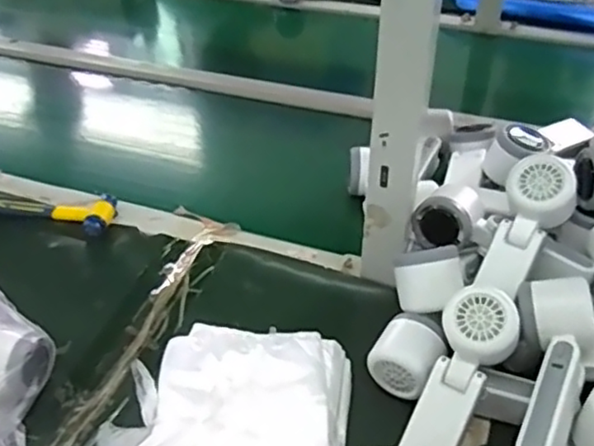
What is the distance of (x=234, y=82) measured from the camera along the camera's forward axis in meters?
1.047

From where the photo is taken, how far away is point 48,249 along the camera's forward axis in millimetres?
722

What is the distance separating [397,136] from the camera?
56.5cm

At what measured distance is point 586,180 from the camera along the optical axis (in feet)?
1.974

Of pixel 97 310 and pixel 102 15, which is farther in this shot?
pixel 102 15

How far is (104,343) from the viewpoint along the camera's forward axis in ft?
2.045

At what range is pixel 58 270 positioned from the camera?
699 mm

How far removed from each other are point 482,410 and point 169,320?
0.982 ft

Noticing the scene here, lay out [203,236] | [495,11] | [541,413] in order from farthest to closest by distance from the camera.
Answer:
[495,11]
[203,236]
[541,413]

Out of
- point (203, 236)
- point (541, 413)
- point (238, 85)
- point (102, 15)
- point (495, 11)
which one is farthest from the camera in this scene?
point (102, 15)

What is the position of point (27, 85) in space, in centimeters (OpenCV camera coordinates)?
(-93.3, -47.6, 222.3)

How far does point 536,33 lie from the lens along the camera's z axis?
3.788 feet

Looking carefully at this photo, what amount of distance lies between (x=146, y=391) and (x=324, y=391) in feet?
0.468

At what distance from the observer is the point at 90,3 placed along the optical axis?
1521 millimetres

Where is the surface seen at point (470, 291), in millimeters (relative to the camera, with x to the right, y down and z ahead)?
(139, 55, 525)

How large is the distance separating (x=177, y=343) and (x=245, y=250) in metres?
0.152

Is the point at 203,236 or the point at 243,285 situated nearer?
the point at 243,285

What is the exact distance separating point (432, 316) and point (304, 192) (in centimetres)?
227.5

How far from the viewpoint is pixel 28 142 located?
98.48 inches

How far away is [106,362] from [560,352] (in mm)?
395

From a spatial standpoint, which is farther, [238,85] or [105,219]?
[238,85]

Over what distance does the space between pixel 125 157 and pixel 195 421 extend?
8.255 ft

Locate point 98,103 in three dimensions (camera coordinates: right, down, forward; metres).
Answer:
(-0.858, -0.516, 2.785)
